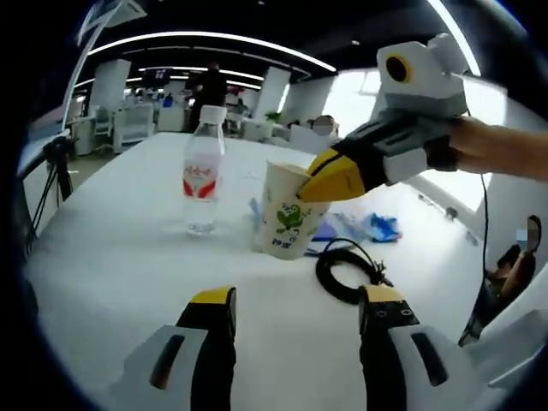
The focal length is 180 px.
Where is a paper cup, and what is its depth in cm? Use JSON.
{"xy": [288, 227], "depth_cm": 15.1}
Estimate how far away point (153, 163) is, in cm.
39.6
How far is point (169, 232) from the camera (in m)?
0.22
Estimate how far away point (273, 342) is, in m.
0.14
